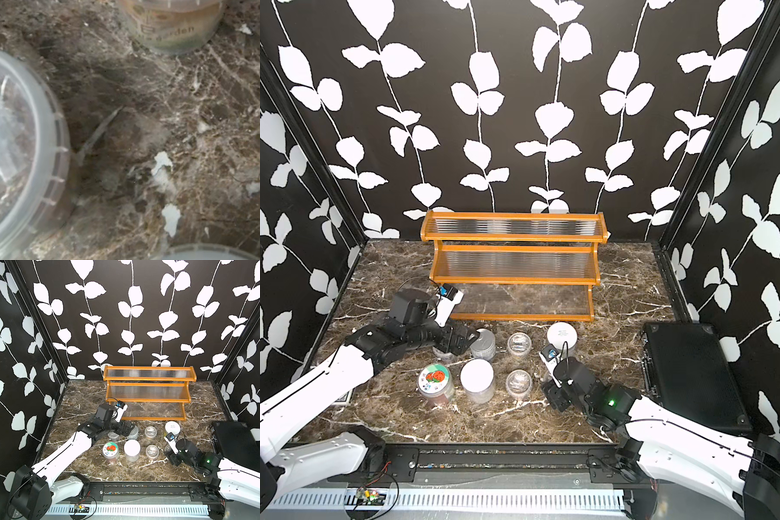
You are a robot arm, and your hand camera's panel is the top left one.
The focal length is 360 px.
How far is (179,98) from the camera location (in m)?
0.180

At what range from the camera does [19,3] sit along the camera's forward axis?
202 mm

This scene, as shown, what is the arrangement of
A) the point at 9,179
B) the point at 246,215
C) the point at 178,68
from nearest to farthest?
the point at 9,179, the point at 246,215, the point at 178,68

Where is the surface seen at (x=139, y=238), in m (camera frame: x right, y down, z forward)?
(0.006, 0.046, 0.167)

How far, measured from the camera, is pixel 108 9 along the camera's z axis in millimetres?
196

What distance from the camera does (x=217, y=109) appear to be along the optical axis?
0.176 meters

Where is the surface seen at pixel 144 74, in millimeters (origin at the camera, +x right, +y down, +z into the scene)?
(9, -26, 185)

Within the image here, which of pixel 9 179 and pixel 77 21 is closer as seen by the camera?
pixel 9 179

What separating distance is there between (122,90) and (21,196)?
0.087m

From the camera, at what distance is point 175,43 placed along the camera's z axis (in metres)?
0.172

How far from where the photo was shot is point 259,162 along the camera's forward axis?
167 millimetres

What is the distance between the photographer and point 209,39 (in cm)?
18.0

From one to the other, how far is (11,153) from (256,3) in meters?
0.144

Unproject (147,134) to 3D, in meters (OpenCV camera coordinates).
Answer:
(0.010, 0.002, 0.178)

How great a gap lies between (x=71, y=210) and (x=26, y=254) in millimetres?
25

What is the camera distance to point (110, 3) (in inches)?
7.75

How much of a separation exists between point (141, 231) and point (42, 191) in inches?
2.70

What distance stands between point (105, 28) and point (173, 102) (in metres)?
0.052

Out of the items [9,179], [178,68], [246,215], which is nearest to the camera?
[9,179]

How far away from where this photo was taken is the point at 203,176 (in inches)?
6.67

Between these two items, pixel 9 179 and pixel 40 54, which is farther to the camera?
pixel 40 54
